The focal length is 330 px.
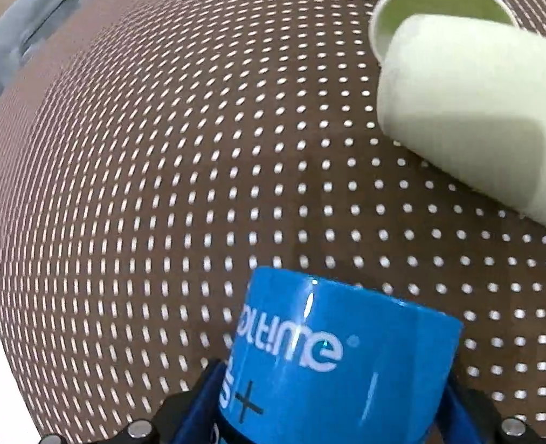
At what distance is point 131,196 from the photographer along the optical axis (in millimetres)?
170

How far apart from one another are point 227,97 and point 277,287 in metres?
0.131

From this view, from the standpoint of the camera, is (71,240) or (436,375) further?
(71,240)

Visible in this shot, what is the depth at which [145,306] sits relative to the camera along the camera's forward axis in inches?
5.68

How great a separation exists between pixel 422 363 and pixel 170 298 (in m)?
0.111

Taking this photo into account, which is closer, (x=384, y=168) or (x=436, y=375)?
(x=436, y=375)

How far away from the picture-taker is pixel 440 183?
12.9cm

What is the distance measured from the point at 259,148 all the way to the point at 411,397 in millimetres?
125

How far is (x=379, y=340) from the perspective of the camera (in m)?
0.067

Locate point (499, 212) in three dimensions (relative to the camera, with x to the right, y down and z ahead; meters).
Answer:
(0.095, -0.008, 0.117)

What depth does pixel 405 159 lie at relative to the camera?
5.37 inches

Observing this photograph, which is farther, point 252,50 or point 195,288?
point 252,50

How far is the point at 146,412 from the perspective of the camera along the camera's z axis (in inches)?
5.04

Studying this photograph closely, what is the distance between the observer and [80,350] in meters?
0.149

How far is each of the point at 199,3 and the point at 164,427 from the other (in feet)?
0.948

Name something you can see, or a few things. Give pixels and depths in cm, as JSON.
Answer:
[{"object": "blue-and-black cup", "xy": [338, 374], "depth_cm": 6.7}]

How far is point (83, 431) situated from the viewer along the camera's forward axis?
13.3 centimetres

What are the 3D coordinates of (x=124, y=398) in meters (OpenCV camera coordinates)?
(-0.076, 0.081, 0.133)
